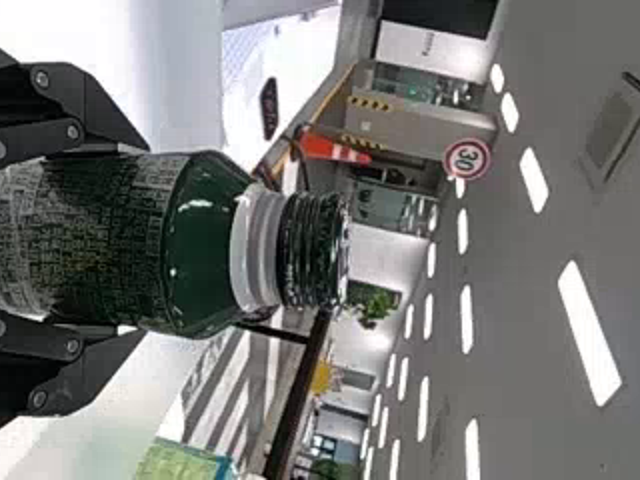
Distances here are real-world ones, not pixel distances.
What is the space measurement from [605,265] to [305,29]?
9.888 ft

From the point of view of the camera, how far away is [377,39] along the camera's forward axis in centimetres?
990.3

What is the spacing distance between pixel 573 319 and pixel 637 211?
96.8 cm

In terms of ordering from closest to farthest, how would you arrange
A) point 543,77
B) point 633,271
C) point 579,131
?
point 633,271
point 579,131
point 543,77

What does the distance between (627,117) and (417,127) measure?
4777 mm

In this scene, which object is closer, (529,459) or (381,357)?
(529,459)

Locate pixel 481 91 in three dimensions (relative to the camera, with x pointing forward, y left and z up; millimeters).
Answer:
(10022, -3774, 3502)

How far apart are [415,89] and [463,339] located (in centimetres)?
649.9

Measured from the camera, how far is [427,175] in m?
10.757

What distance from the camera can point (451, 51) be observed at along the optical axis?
9727 mm

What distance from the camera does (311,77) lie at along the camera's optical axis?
1.446 m

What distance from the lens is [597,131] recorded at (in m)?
3.736

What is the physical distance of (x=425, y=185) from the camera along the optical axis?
35.888 feet

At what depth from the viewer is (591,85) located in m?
4.141

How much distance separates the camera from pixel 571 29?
5.127 m

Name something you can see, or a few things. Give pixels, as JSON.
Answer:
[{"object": "dark bottle", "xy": [205, 241]}]

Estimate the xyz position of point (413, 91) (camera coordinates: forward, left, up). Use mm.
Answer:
(10324, -2235, 3588)

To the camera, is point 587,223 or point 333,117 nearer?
point 587,223
